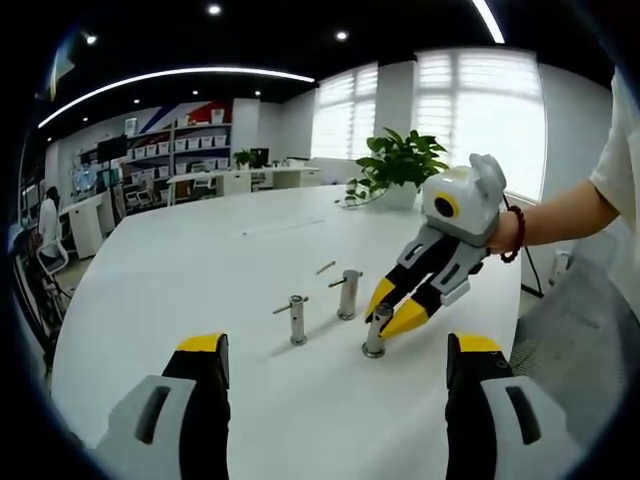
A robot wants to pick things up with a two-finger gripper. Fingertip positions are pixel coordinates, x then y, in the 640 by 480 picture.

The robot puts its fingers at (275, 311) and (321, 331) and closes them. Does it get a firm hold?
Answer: Yes

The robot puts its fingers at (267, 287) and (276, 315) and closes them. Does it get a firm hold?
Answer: No

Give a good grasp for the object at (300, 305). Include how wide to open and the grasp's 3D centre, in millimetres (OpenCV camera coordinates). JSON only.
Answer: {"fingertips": [[268, 326], [315, 316]], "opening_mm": 52, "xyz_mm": [-44, 81, 208]}

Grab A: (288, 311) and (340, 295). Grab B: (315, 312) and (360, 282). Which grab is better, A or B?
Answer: B

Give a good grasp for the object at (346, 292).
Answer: [[325, 287], [372, 302]]

